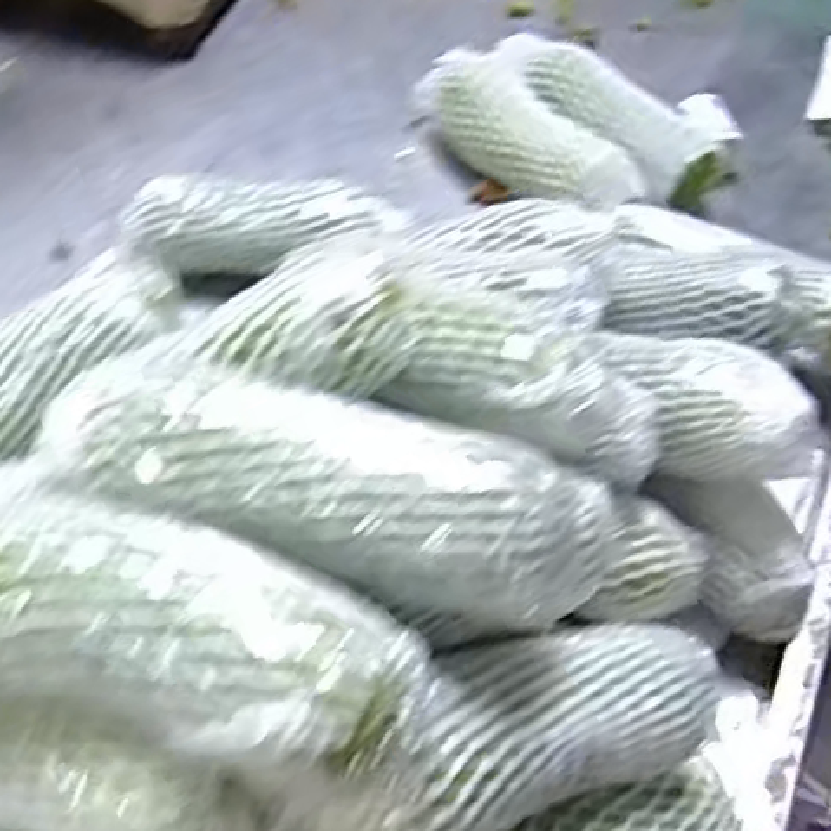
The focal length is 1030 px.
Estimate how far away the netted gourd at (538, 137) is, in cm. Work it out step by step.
Endpoints: (447, 51), (644, 199)
Physical span ≈ 20.4 cm
Span in pixels = √((644 - 447)² + (199 - 51)²) = 246 px
Depth = focal length · physical span / span in pixels = 1030 · 20.4 / 246 = 85.4 cm
